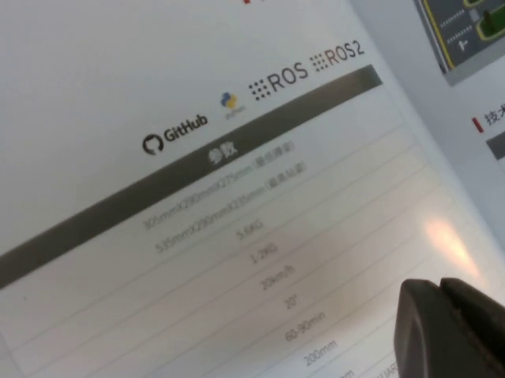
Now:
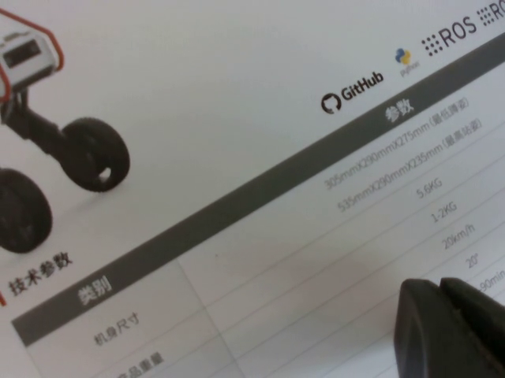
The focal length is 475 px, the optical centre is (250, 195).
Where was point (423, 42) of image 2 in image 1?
[250, 86]
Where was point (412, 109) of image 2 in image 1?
[235, 151]
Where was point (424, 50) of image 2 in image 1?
[251, 95]
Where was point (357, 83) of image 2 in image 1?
[180, 124]
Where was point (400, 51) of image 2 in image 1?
[226, 95]
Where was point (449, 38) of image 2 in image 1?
[278, 83]
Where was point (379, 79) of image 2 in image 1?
[204, 122]
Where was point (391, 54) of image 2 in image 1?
[217, 98]
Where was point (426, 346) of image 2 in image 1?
on the gripper
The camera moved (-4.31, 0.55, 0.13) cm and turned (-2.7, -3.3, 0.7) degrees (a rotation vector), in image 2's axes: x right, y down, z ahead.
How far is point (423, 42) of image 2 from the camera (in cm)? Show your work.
In image 1: (250, 86)
Lens distortion: small
Corrected for the turn = (250, 86) rotated by (2.7, 3.3, -0.7) degrees = (276, 62)
Shift in x = 276 - 423 = -147 px
Pixels from centre = 276 - 250 = 26 px
Depth = (focal length * move right - pixels from centre * move ahead) / shift = (475 * (-4.31) - 26 * 0.13) / (-147) = (-2047.25 - 3.38) / (-147) = -2050.63 / (-147) = 13.9 cm
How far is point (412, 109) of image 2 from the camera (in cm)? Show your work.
In image 1: (235, 151)
Lens distortion: small
Corrected for the turn = (235, 151) rotated by (2.7, 3.3, -0.7) degrees = (262, 128)
Shift in x = 262 - 412 = -150 px
Pixels from centre = 262 - 250 = 12 px
Depth = (focal length * move right - pixels from centre * move ahead) / shift = (475 * (-4.31) - 12 * 0.13) / (-150) = (-2047.25 - 1.56) / (-150) = -2048.81 / (-150) = 13.7 cm
